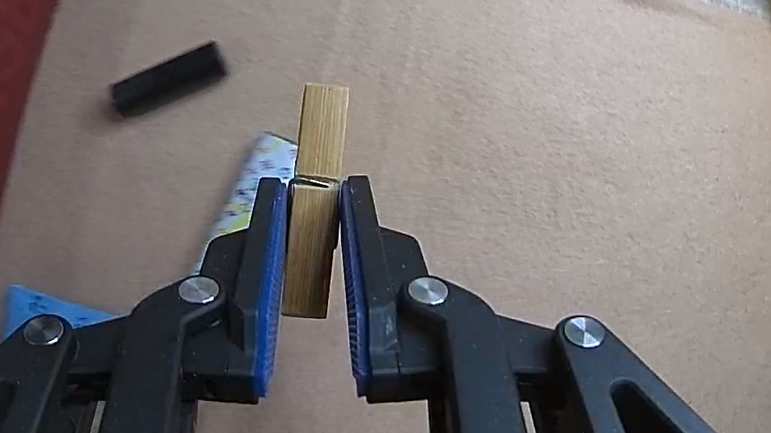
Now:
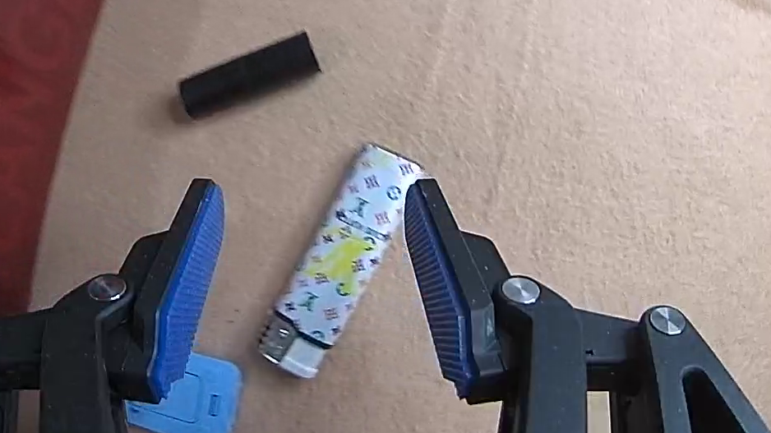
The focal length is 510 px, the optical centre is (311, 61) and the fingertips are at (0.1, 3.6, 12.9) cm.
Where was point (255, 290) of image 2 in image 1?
[174, 263]
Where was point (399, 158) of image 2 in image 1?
[291, 144]
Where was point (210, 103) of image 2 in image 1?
[137, 104]
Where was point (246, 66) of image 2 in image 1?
[166, 72]
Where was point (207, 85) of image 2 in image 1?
[134, 89]
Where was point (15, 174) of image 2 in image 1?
out of view
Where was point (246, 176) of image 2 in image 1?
[167, 165]
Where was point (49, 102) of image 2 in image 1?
[5, 106]
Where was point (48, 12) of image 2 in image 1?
[3, 30]
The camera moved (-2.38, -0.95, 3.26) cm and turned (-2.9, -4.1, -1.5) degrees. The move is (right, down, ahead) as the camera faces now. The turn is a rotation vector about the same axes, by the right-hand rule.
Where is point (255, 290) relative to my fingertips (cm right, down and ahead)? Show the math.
Match in image 1: (174, 263)
Lens distortion: significant, but it mostly cancels in the depth
With the camera's turn undone = (174, 263) rotated by (2.9, 4.1, 1.5) degrees = (210, 228)
Disparity in y = 228 - 290 = -62 px
Pixels from centre = 228 - 61 = 167 px
Depth = (focal length * move down - pixels from centre * move ahead) / disparity = (510 * (-0.95) - 167 * 3.26) / (-62) = (-484.5 - 544.42) / (-62) = -1028.92 / (-62) = 16.6 cm
Right of the camera ~ -2.0 cm
Down from the camera ~ 8.1 cm
Offset = (right, down, depth) - fingertips = (-2.0, 8.1, 16.6) - (0.1, 3.6, 12.9) = (-2.1, 4.5, 3.7) cm
Between the fingers? no
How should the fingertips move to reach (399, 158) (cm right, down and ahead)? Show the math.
Match in image 1: (291, 144)
Lens distortion: small
With the camera's turn undone = (291, 144) rotated by (2.9, 4.1, 1.5) degrees = (326, 118)
Disparity in x = 326 - 399 = -73 px
Pixels from centre = 326 - 311 = 15 px
Depth = (focal length * move right - pixels from centre * move ahead) / disparity = (510 * (-2.38) - 15 * 3.26) / (-73) = (-1213.8 - 48.9) / (-73) = -1262.7 / (-73) = 17.3 cm
Right of the camera = (x - centre x) * depth / focal length = (399 - 311) * 17.3 / 510 = 3.0 cm
Down from the camera = (y - centre y) * depth / focal length = (158 - 61) * 17.3 / 510 = 3.3 cm
Offset = (right, down, depth) - fingertips = (3.0, 3.3, 17.3) - (0.1, 3.6, 12.9) = (2.9, -0.3, 4.4) cm
Between the fingers? no
